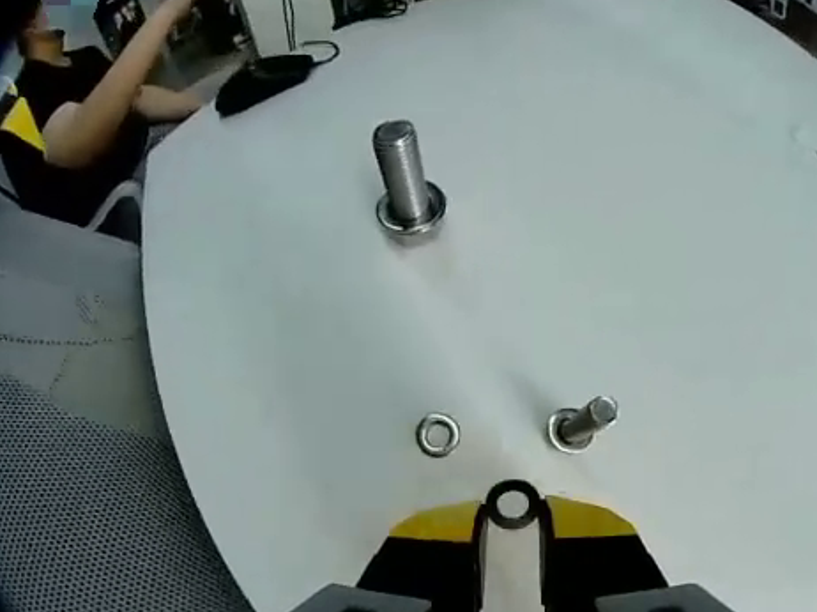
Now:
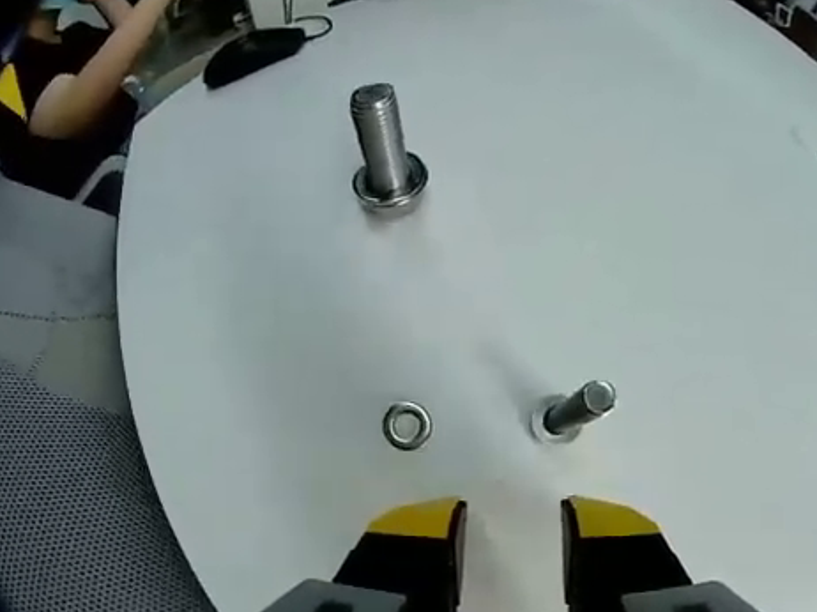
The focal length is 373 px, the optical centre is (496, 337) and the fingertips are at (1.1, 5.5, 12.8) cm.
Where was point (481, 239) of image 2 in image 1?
[497, 261]
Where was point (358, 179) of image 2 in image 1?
[380, 208]
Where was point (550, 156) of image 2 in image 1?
[557, 176]
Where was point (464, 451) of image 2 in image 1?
[488, 459]
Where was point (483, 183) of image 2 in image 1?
[496, 206]
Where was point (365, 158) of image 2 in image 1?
[386, 188]
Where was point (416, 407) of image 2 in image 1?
[446, 419]
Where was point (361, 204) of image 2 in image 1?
[384, 231]
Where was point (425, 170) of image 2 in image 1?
[443, 198]
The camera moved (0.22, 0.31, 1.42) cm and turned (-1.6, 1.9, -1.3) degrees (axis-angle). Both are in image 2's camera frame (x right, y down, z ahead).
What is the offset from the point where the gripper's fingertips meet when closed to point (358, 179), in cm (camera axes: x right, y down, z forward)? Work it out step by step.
Match in image 1: (380, 208)
Lens distortion: too large to triangulate
Depth ≈ 16.1 cm
Right of the camera ≈ -6.7 cm
Down from the camera ≈ -7.7 cm
From the fingertips = (right, down, depth) - fingertips = (-6.7, -7.7, 16.1) - (1.1, 5.5, 12.8) = (-7.8, -13.2, 3.3) cm
Between the fingers? no
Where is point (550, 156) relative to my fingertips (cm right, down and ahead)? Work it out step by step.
Match in image 1: (557, 176)
Lens distortion: too large to triangulate
Depth ≈ 19.3 cm
Right of the camera ≈ 3.1 cm
Down from the camera ≈ -10.3 cm
From the fingertips = (right, down, depth) - fingertips = (3.1, -10.3, 19.3) - (1.1, 5.5, 12.8) = (2.0, -15.8, 6.5) cm
Between the fingers? no
